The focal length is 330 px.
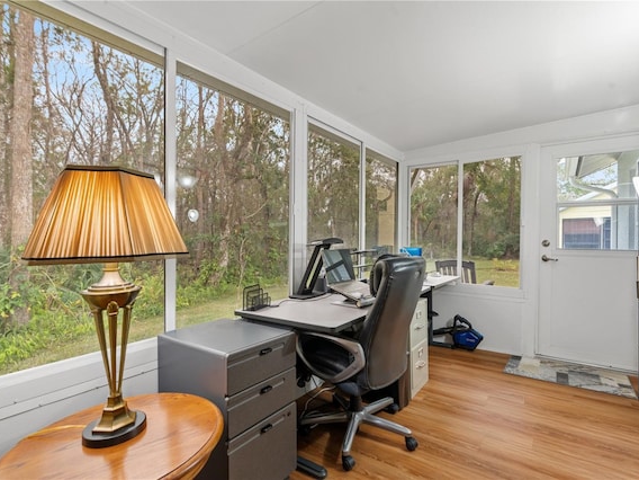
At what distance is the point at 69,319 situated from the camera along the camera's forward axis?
1486 mm

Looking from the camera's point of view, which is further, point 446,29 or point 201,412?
point 446,29

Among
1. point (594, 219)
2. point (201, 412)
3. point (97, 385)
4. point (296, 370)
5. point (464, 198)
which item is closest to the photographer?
point (201, 412)

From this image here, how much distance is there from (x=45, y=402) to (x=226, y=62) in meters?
1.89

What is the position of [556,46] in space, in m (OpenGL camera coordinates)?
(1.40, 1.14, -1.91)

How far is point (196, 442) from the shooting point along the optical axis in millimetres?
1037

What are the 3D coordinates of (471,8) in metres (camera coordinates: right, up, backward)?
(0.76, 1.15, -1.62)

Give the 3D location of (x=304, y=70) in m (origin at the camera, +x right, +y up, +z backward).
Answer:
(-0.09, 1.10, -2.17)

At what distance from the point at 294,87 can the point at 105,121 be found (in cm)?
127

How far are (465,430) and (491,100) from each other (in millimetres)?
2422

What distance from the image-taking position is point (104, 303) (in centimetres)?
103

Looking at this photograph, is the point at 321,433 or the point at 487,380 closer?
the point at 321,433

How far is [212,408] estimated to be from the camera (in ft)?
4.05

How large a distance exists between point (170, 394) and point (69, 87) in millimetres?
1356

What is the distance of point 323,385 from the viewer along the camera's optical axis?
2706 millimetres

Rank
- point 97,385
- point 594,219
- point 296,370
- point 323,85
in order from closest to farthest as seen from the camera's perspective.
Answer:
point 97,385 < point 296,370 < point 323,85 < point 594,219

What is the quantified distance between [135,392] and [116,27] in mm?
1690

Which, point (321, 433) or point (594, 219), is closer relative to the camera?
point (321, 433)

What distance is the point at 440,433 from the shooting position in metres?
2.00

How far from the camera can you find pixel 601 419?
211 cm

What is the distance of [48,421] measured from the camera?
4.39ft

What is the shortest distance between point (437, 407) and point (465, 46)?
7.65 ft

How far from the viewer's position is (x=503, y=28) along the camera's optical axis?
1.77 meters
